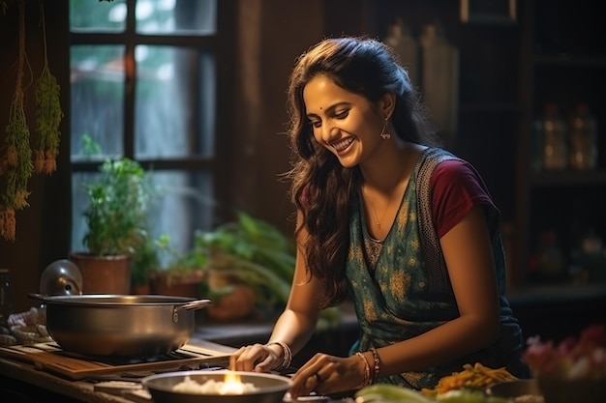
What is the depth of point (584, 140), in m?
6.840
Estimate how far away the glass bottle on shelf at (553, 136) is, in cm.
671.3
